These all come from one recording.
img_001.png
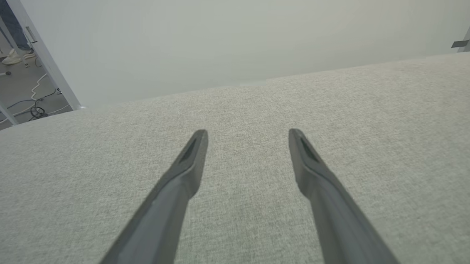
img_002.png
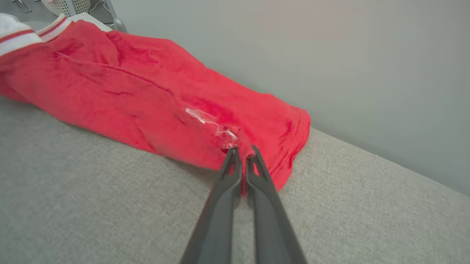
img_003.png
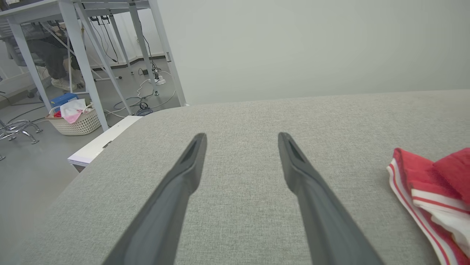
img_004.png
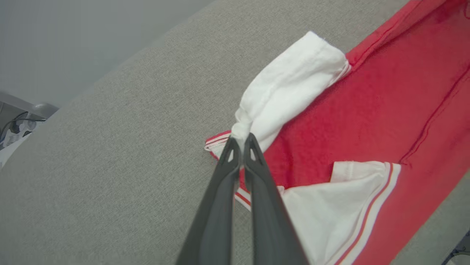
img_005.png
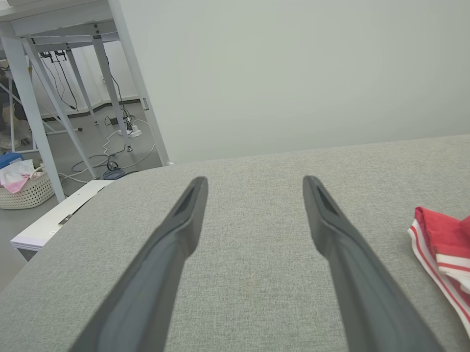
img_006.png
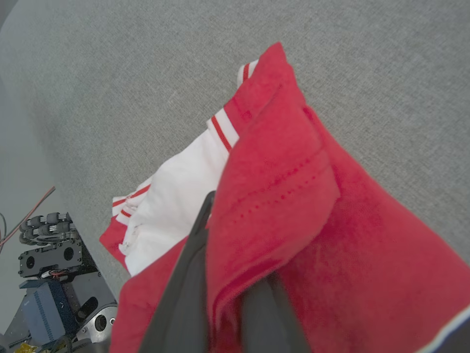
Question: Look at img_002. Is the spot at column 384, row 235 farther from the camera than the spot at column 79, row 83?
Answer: no

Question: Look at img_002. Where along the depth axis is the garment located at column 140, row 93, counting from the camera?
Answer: Estimated at 20.7 cm.

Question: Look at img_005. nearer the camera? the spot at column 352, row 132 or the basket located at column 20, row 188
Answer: The spot at column 352, row 132 is nearer.

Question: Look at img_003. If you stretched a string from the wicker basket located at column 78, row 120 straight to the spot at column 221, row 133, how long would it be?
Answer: That's roughly 123.5 cm.

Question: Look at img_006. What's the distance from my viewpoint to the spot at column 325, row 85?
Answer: Approximately 16.5 cm.

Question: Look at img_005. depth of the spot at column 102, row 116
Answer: 264.2 cm from the camera.

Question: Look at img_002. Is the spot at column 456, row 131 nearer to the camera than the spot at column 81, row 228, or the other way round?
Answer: That would be the spot at column 81, row 228.

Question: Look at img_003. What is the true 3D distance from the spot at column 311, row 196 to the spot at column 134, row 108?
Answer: Just about 162.6 cm.

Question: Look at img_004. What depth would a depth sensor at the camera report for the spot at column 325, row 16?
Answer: Somewhere near 26.8 cm.

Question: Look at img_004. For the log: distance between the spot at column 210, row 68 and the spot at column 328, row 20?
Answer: Close to 19.1 cm.

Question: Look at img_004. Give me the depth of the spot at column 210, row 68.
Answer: 26.4 cm.

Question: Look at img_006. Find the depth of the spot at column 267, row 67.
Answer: It's about 14.2 cm away.

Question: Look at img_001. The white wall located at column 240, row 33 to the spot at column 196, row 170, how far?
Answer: Roughly 48.1 cm in a straight line.

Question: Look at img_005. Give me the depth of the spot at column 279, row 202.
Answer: 33.0 cm, roughly.

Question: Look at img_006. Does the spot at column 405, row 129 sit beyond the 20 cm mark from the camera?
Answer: no

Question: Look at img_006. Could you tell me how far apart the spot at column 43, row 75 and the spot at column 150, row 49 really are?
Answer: My estimate is 17.1 cm.

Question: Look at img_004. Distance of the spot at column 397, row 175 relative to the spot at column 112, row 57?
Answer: Estimated: 66.1 cm.

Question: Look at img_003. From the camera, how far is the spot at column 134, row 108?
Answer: I'd say 144.2 cm.

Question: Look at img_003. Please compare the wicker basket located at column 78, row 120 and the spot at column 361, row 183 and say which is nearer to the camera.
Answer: The spot at column 361, row 183, it seems.

